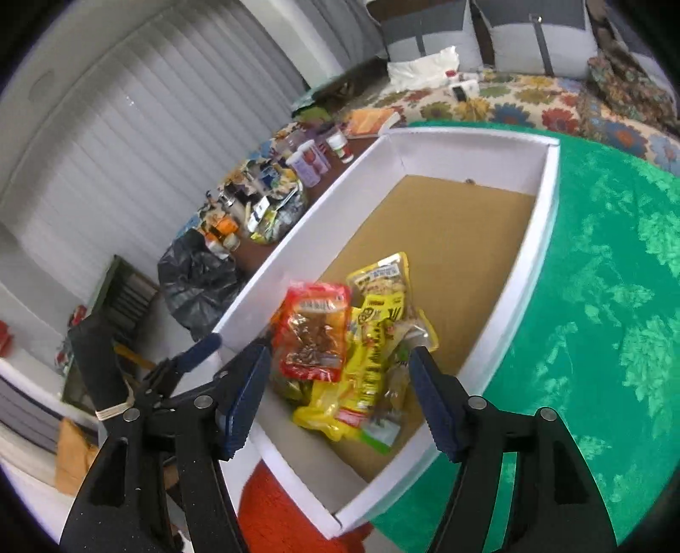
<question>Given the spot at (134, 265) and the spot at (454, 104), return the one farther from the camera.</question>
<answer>the spot at (134, 265)</answer>
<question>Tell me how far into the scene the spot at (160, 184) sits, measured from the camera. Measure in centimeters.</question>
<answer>192 centimetres</answer>
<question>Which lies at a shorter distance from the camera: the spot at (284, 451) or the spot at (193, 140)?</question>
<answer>the spot at (284, 451)</answer>
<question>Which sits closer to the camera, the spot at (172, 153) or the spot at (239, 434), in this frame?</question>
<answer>the spot at (239, 434)</answer>
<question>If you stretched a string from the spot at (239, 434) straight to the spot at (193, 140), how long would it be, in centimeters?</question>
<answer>270 centimetres</answer>
